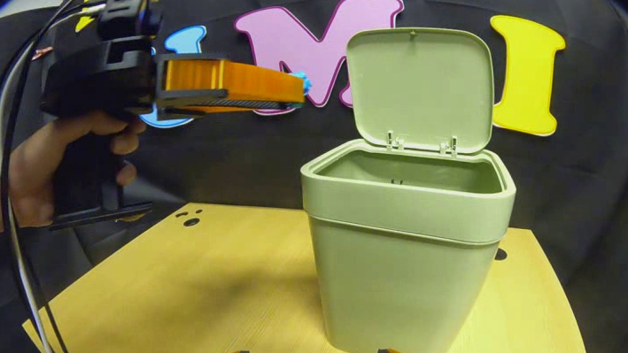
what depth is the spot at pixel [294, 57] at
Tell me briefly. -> The distance from the camera to the spot at pixel [294, 57] is 21.1 in.
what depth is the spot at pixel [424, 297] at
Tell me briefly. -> The distance from the camera to the spot at pixel [424, 297] is 9.0 in.
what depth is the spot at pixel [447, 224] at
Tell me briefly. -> The distance from the camera to the spot at pixel [447, 224] is 7.8 in.
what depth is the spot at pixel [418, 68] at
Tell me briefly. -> The distance from the camera to the spot at pixel [418, 68] is 13.0 in.
